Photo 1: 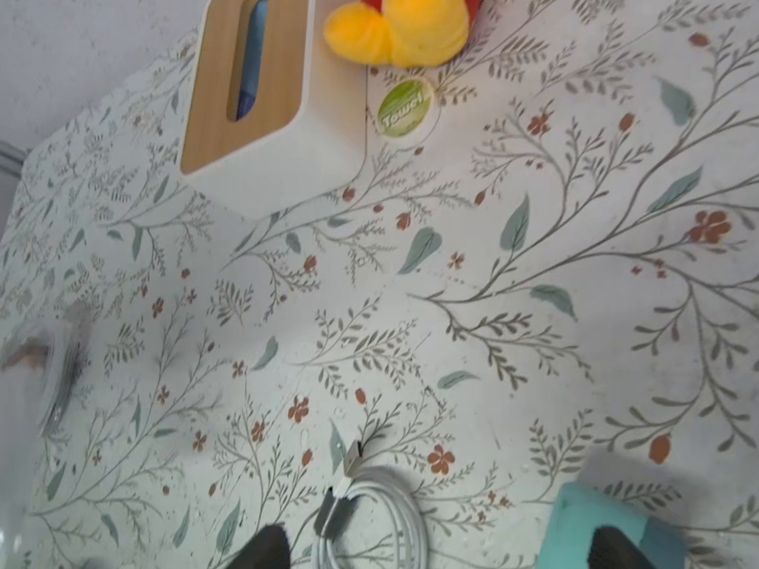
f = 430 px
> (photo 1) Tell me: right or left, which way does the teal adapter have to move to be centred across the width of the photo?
Left
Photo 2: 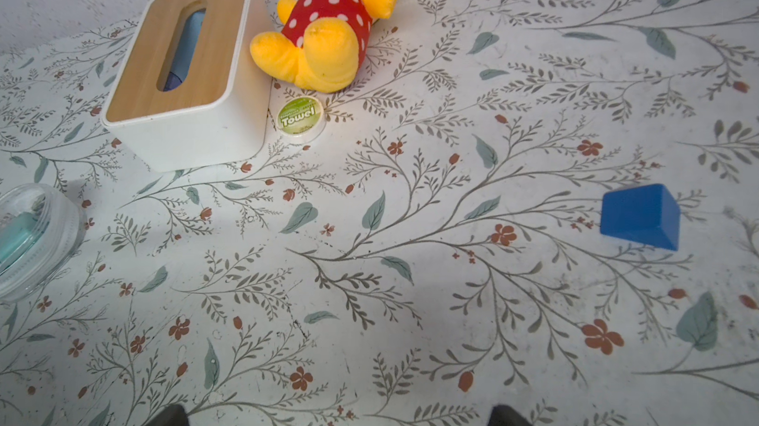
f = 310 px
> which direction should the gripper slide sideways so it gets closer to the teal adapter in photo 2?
Left
